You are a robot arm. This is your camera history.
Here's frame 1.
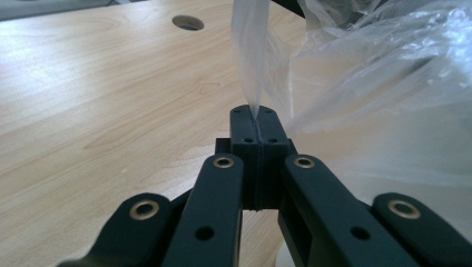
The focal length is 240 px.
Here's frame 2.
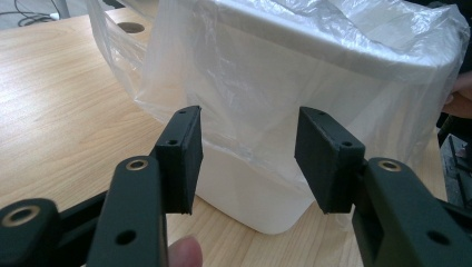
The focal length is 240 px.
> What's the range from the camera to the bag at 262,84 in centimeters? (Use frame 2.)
11.3
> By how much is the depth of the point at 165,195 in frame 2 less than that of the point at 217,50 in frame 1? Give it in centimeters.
25.5
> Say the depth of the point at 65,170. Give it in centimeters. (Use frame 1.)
17.6
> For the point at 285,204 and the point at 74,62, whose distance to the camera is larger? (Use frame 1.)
point at 74,62
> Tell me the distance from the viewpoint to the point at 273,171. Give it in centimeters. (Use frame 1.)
8.9
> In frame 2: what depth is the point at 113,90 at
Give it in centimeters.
28.8
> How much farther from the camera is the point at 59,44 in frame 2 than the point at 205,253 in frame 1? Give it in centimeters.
29.5
